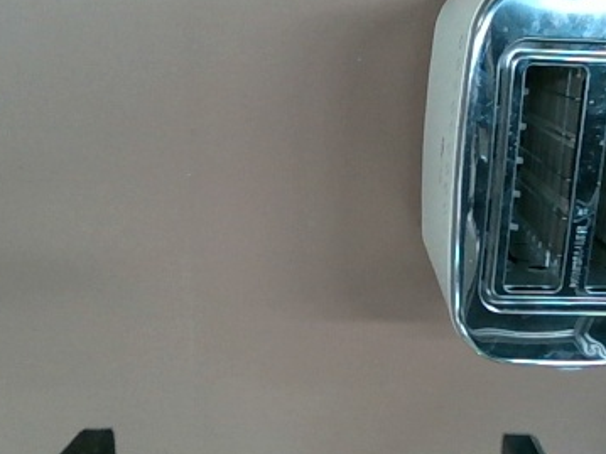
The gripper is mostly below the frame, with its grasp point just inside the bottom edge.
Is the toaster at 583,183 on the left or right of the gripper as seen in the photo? Right, I think.
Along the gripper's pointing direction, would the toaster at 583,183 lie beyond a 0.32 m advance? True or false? false
